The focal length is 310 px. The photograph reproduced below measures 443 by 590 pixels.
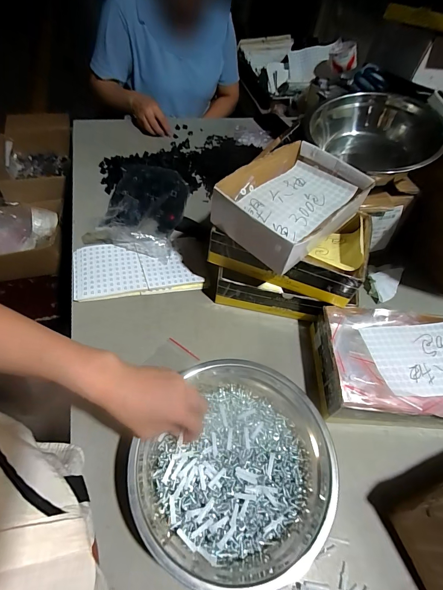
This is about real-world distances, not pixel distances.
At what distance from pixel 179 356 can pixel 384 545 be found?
1.244 feet

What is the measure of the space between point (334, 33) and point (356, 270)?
120.7 cm

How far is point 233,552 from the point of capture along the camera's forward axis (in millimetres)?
361

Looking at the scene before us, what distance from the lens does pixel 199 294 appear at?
0.613 meters

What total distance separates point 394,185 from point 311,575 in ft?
2.054

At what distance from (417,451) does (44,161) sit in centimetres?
146.1

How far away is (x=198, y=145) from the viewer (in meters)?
0.907

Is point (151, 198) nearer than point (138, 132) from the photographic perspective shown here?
Yes

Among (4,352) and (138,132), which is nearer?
(4,352)

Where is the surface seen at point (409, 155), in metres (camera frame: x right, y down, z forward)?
(0.361, -0.268, 0.601)

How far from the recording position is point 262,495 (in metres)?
0.404

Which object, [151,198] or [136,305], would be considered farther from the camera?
[151,198]

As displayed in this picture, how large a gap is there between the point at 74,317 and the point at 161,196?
0.327m

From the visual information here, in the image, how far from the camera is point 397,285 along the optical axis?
2.121ft

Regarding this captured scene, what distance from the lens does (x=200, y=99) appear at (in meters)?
1.123

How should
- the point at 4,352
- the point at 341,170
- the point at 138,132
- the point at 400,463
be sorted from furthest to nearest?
the point at 138,132
the point at 341,170
the point at 400,463
the point at 4,352

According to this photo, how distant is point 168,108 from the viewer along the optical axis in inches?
40.46

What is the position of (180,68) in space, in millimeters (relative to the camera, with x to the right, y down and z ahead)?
(-135, -742, 1032)

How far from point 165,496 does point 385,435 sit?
0.340m

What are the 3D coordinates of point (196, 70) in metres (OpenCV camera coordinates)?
(-0.083, -0.741, 1.041)

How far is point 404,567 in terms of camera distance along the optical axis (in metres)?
0.390

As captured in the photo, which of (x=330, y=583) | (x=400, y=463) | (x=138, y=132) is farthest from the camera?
(x=138, y=132)

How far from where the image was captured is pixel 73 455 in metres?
0.422
